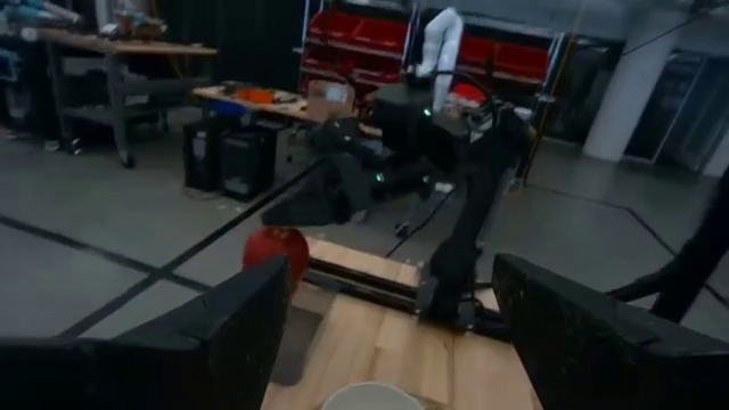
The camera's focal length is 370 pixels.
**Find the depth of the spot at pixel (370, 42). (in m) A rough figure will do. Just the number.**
4.6

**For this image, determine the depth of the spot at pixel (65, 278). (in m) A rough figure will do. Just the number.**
2.0

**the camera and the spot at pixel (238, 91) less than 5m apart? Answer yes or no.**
Yes

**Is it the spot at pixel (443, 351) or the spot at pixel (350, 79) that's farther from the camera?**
spot at pixel (350, 79)

